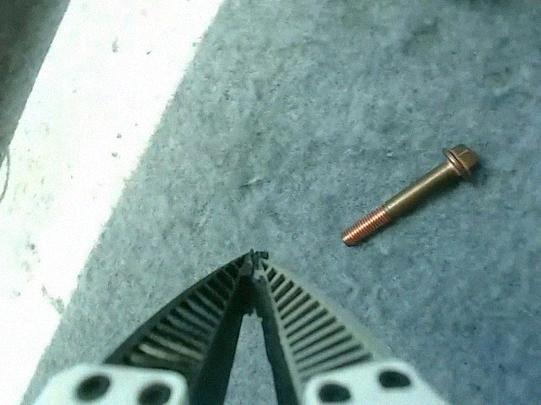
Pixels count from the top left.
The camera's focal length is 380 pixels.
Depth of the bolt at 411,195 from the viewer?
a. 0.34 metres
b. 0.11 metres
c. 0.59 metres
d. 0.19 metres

d. 0.19 metres

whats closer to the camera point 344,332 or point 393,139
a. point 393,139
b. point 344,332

b. point 344,332

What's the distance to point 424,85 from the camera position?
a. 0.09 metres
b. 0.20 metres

b. 0.20 metres

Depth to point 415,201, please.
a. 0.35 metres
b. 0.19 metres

b. 0.19 metres

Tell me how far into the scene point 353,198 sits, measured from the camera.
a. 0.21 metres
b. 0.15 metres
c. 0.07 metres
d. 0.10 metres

a. 0.21 metres

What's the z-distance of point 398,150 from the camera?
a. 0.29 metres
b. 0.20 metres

b. 0.20 metres

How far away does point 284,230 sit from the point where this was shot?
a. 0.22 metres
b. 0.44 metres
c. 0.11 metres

a. 0.22 metres

